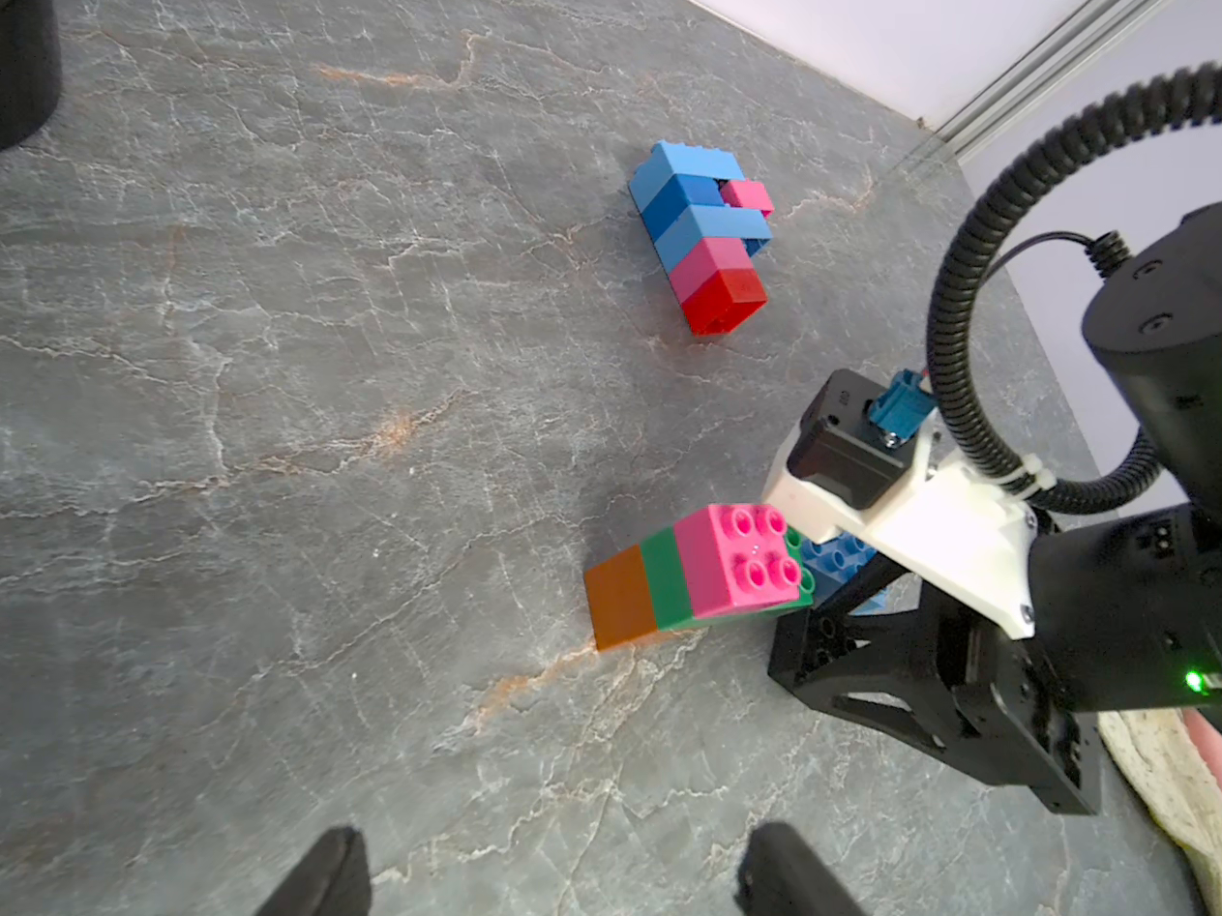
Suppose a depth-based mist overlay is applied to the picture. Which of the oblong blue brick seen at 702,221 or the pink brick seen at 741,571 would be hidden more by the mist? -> The oblong blue brick
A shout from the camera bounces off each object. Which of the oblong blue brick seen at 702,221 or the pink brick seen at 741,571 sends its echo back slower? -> The oblong blue brick
